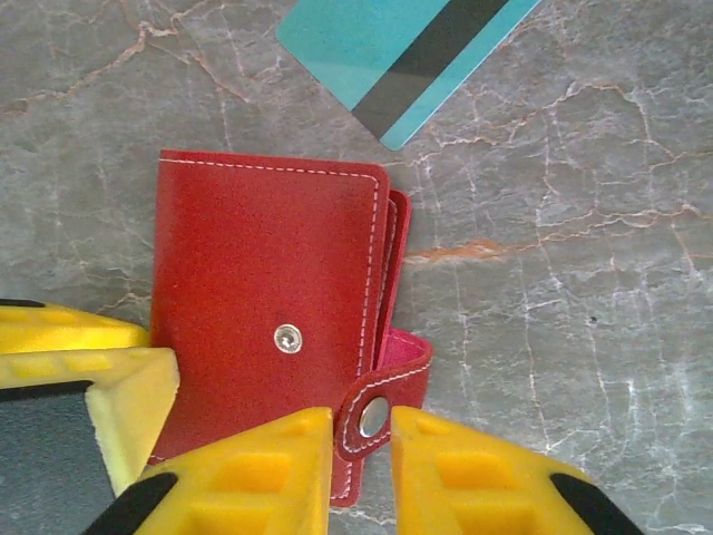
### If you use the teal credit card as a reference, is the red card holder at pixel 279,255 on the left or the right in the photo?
left

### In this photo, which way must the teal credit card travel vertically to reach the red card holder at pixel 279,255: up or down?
down

